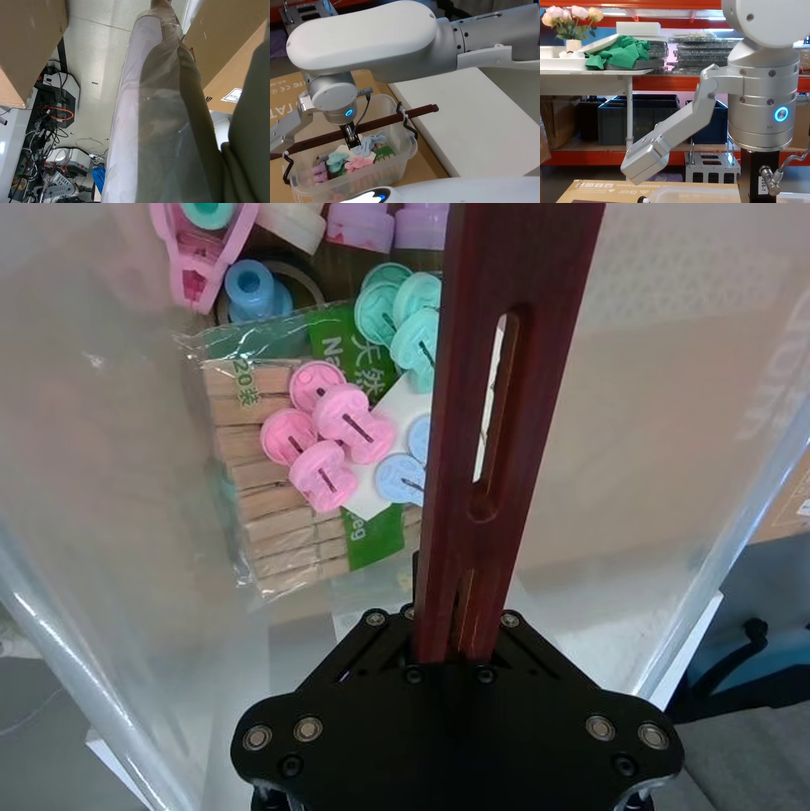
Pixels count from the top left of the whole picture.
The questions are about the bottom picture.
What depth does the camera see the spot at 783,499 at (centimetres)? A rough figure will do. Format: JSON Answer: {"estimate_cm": 40}
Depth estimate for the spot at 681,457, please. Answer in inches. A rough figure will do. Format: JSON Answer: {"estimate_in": 14}
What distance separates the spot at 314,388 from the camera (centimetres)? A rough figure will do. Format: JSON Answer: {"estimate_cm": 21}
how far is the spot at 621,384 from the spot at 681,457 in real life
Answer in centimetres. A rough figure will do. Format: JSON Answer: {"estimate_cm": 9}
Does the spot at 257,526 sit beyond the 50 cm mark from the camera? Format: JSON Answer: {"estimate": false}
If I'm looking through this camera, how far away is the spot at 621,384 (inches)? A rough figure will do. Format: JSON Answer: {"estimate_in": 12}
